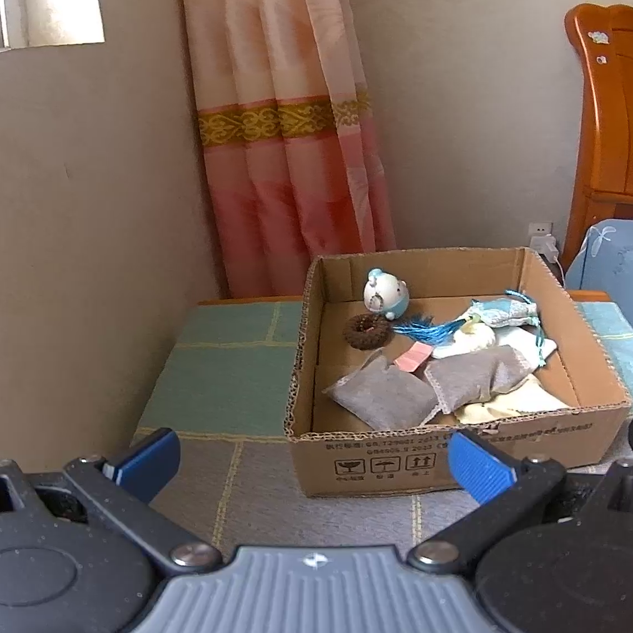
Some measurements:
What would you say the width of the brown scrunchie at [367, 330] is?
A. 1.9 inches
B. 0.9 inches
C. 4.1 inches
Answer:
A
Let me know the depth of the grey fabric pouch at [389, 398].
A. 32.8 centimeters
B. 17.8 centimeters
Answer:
A
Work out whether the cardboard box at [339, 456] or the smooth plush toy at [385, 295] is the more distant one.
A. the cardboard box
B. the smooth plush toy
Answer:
B
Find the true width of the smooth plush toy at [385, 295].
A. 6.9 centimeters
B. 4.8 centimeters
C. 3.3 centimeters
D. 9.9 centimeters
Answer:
B
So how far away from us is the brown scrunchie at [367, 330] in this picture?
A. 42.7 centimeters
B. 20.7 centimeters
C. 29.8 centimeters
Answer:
A
